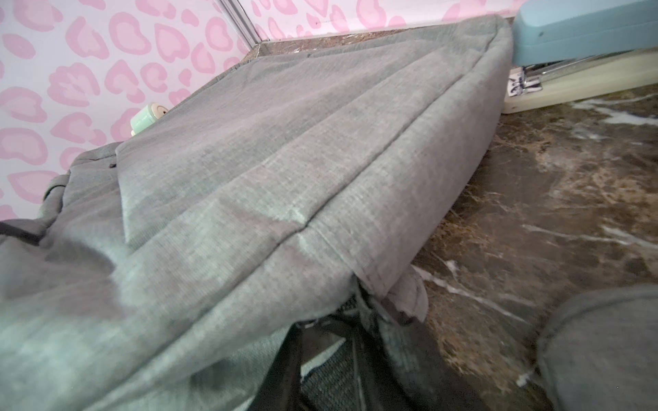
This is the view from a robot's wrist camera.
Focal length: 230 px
The pale blue stapler located at x=576, y=39 is the destination. Which way should the lifted fabric located at x=249, y=160 be pushed: left or right?
Answer:
Right.
To be placed on the pale blue stapler located at x=576, y=39, does the lifted fabric located at x=249, y=160 have to go down or up in the frame?
Answer:
Up.
After the gripper moves 6cm in its pointing direction, are the fingertips short of the point level with the pale blue stapler located at x=576, y=39? Reply YES or NO.
Answer:
YES.
